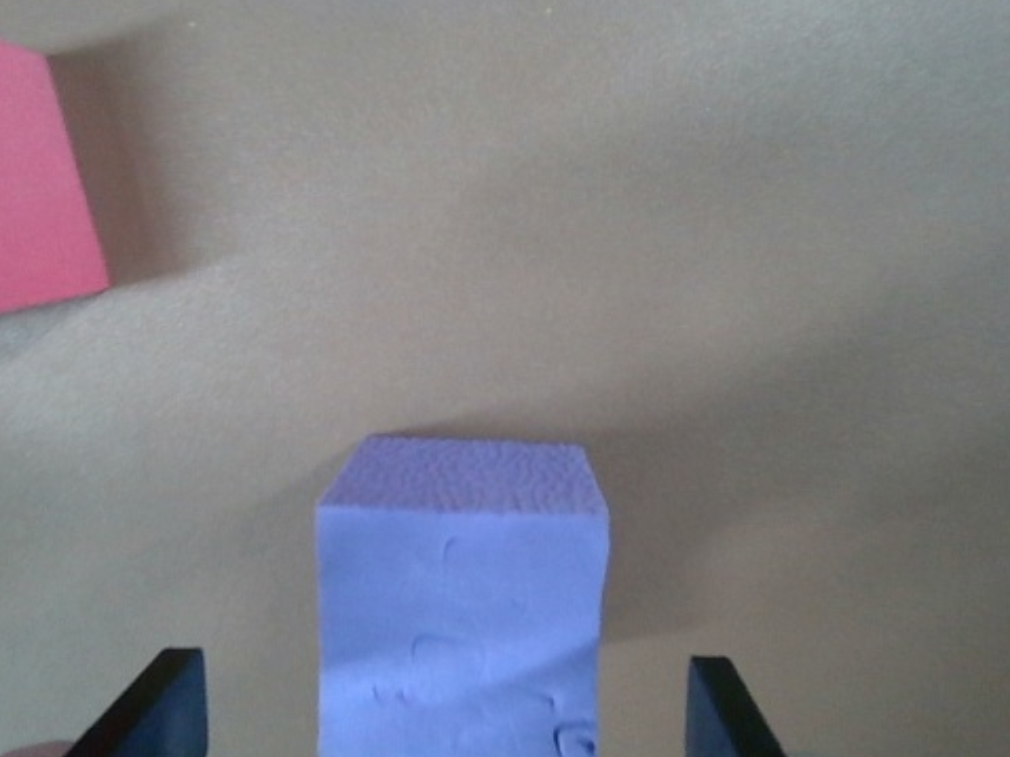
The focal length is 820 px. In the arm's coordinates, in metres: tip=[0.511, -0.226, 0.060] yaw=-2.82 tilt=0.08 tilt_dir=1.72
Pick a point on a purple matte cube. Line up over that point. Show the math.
Purple matte cube: pixel (461, 614)
Spot straight below the gripper: (449, 684)
Offset right in the image ≈ 0.003 m
Offset up in the image ≈ 0.016 m
Image right, in the arm's axes = (cos(yaw), sin(yaw)) = (cos(-2.82), sin(-2.82)) = (-0.949, -0.316)
Image up, in the arm's axes = (-sin(yaw), cos(yaw)) = (0.316, -0.949)
Move = offset right · image right + offset up · image up = 0.003 · (-0.949, -0.316) + 0.016 · (0.316, -0.949) = (0.002, -0.016) m
New position = tip + move = (0.511, -0.226) + (0.002, -0.016) = (0.513, -0.242) m
Distance to move = √(0.002² + (-0.016)²) = 0.016 m
Already lined up (within 0.02 m)? 0.016 < 0.02, so yes
